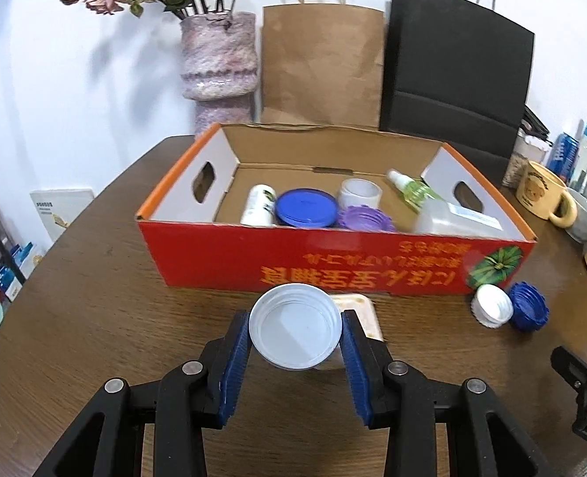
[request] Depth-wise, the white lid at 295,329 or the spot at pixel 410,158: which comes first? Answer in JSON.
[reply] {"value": "white lid at 295,329"}
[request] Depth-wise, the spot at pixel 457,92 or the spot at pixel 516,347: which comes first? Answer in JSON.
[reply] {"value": "spot at pixel 516,347"}
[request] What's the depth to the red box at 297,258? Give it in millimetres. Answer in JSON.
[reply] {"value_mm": 178}
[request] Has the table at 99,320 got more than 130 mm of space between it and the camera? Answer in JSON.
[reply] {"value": true}
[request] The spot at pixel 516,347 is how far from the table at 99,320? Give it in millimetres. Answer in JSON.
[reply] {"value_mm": 356}
